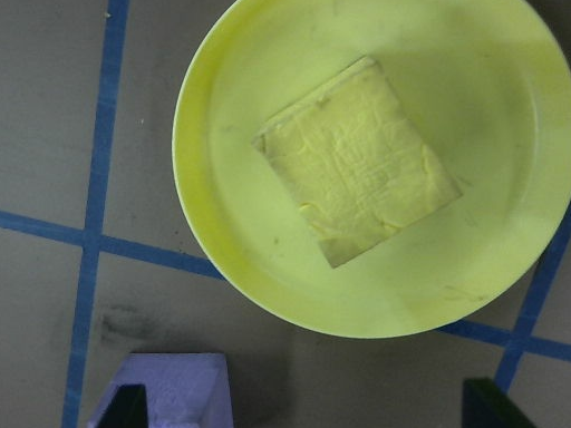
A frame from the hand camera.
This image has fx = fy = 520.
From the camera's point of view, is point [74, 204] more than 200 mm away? yes
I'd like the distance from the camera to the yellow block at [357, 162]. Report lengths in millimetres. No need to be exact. around 197 mm
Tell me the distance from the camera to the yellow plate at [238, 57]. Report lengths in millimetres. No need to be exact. around 241 mm
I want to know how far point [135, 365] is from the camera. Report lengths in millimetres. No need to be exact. around 288 mm
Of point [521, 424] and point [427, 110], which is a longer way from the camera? point [427, 110]
